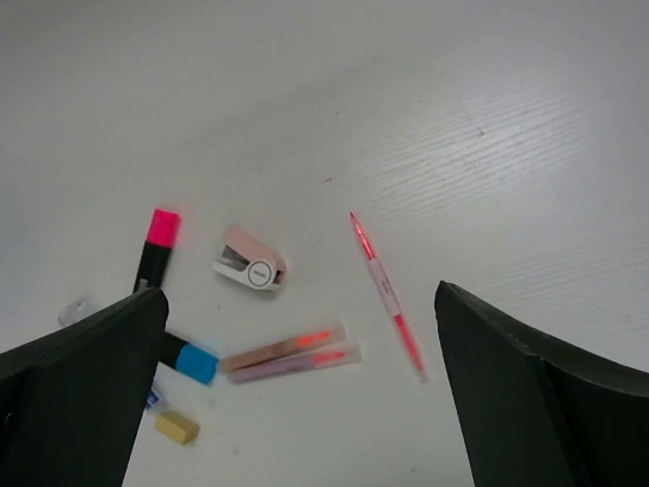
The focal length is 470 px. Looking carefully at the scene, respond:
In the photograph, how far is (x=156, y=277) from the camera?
43.6cm

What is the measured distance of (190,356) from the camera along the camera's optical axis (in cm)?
40.9

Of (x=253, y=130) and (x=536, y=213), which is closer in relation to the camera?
(x=536, y=213)

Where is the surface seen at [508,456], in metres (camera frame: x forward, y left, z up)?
(0.095, -0.037, -0.043)

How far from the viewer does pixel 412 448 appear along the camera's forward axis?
0.363m

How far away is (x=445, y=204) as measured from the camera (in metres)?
0.381

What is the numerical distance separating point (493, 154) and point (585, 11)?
13.5 cm

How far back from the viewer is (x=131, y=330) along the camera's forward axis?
122 mm

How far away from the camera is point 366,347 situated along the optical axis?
38.3 centimetres

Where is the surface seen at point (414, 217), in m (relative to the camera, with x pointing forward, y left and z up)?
(0.387, -0.073, 0.021)

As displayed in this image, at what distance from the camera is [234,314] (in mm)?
420

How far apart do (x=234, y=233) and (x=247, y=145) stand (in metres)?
0.091

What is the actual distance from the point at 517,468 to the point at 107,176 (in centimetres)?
48.3

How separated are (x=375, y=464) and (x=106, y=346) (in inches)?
12.35

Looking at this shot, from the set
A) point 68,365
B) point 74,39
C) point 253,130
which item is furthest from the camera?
point 74,39

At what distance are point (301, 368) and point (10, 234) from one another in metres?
0.367

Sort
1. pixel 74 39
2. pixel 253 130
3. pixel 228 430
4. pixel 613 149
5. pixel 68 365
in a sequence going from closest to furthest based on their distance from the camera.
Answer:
pixel 68 365 < pixel 613 149 < pixel 228 430 < pixel 253 130 < pixel 74 39

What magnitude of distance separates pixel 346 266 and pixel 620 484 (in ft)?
1.098

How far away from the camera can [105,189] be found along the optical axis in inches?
18.89

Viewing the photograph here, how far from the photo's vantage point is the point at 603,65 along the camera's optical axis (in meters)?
0.362

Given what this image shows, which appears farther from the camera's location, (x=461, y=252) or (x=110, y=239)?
(x=110, y=239)

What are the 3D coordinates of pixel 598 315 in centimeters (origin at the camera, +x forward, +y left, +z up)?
(34.0, -19.7, -5.2)

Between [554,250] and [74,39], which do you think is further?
[74,39]
